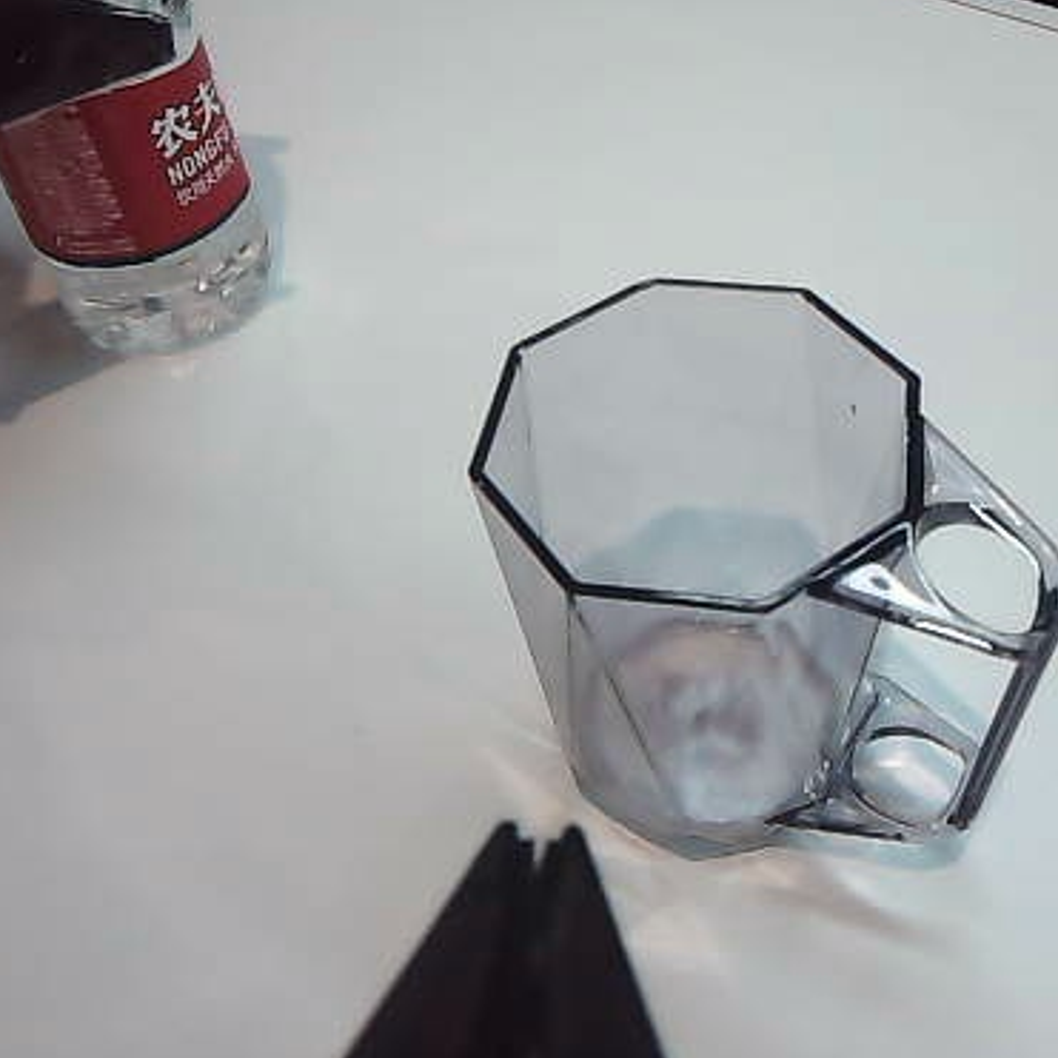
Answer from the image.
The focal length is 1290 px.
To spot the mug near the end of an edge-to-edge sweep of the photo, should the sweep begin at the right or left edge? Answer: left
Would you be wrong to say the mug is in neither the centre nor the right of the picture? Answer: yes
